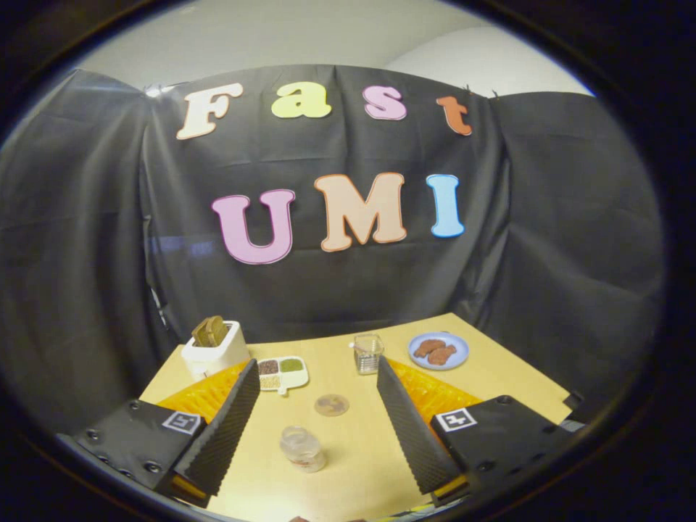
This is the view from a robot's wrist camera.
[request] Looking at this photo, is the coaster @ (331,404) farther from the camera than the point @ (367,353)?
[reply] No.
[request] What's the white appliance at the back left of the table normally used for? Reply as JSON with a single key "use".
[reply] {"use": "toasting slices of bread"}
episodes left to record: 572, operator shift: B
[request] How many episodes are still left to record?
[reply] There are 572 episodes left to record.
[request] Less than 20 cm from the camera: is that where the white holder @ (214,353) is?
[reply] No.
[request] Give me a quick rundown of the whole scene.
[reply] A two-jawed gripper with black and orange fingers is open over a light wooden table set with food-related items and a few small containers. Behind the table hangs a black curtain with colourful cut-out letters on it. The view is through a fisheye lens, so the edges are dark and curved.
